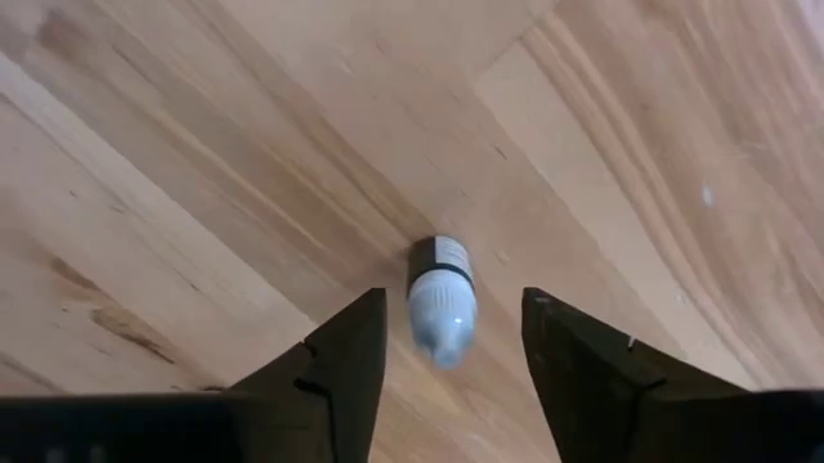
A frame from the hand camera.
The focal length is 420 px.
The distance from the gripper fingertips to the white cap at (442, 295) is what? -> Around 0.4 in
